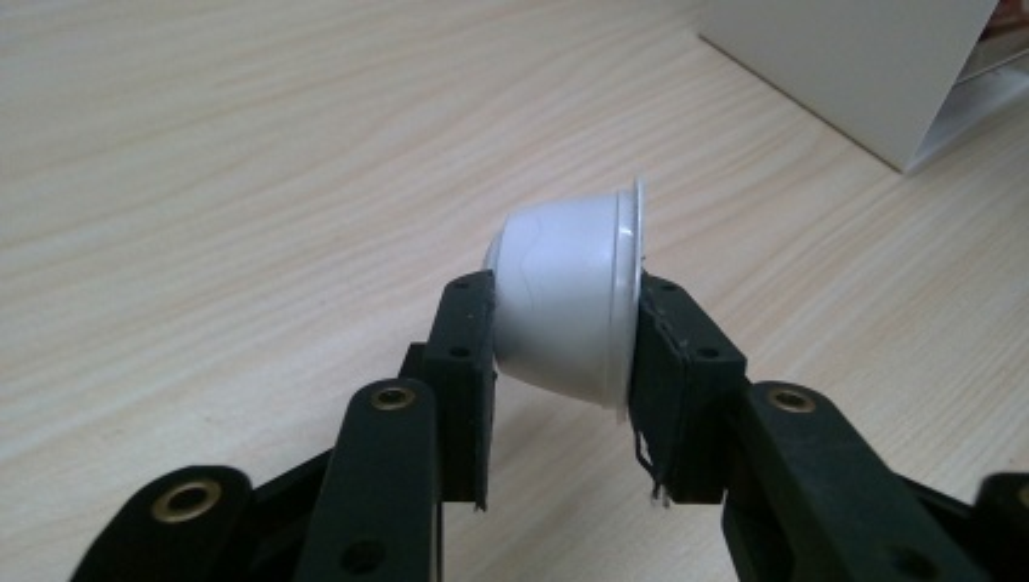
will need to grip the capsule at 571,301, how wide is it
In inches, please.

The width across the capsule at 571,301 works out to 1.0 inches.

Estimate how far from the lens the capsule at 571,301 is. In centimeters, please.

Seen from the camera, the capsule at 571,301 lies at a depth of 9.4 centimeters.

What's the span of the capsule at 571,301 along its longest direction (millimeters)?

Lengthwise, the capsule at 571,301 comes in at around 40 millimeters.

